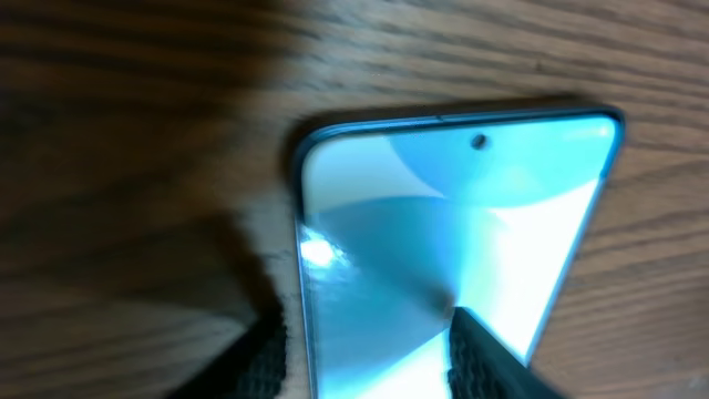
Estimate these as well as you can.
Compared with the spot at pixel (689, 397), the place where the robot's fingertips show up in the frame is higher.
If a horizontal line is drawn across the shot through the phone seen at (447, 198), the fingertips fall below it.
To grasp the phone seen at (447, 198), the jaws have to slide right.
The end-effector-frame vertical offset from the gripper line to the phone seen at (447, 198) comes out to 0.04 meters up.
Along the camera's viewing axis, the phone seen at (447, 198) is 0.08 meters out.
